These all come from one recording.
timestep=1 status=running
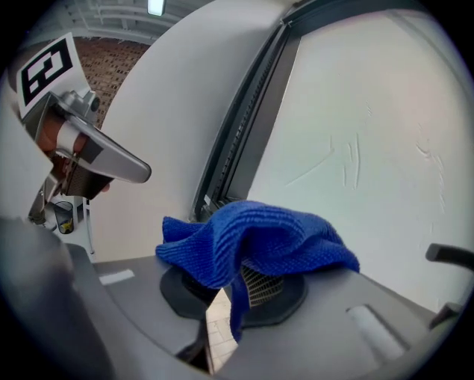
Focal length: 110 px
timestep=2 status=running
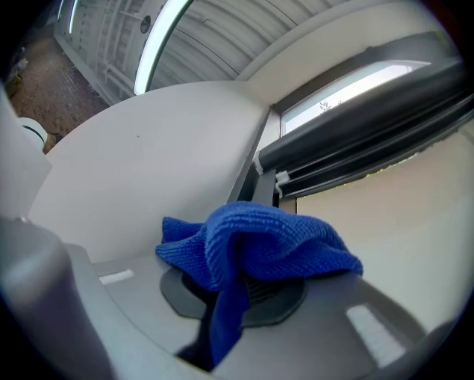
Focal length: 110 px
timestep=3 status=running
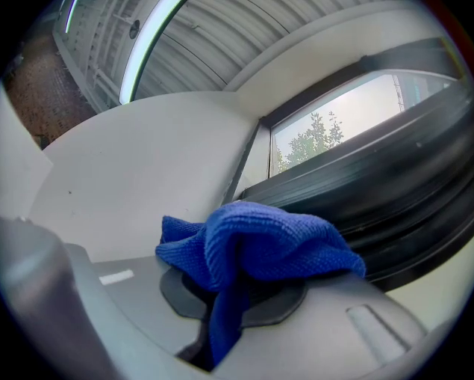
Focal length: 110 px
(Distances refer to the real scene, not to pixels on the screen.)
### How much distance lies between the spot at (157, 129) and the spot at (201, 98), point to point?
0.255 m

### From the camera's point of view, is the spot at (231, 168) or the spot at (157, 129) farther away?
the spot at (231, 168)

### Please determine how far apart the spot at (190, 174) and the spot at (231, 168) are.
0.121 m

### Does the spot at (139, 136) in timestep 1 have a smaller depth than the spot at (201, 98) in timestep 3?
yes

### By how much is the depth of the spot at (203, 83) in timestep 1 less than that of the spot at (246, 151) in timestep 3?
0.136 m

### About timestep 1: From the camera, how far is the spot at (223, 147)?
0.229 m

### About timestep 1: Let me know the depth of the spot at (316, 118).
0.161 m

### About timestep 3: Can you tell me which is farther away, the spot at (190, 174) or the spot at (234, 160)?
the spot at (234, 160)

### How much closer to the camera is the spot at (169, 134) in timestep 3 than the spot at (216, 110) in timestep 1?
0.073 m

